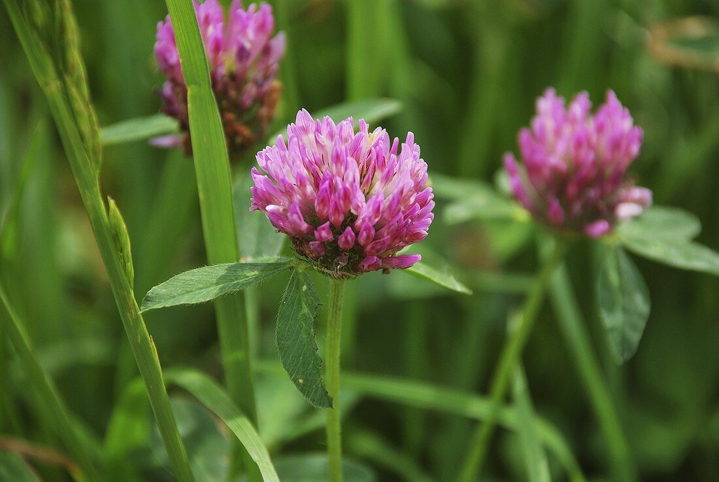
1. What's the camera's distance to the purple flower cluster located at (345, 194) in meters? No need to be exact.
0.16 m
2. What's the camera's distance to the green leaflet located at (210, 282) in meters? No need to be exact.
0.16 m
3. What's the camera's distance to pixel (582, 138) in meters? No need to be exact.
0.21 m
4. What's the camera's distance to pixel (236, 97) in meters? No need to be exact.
0.19 m
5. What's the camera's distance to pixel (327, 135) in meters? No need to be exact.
0.16 m
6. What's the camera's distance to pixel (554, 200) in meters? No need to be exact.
0.21 m
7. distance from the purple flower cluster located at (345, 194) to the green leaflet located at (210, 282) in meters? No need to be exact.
0.02 m
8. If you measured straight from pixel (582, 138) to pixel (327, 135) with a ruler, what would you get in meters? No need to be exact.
0.07 m
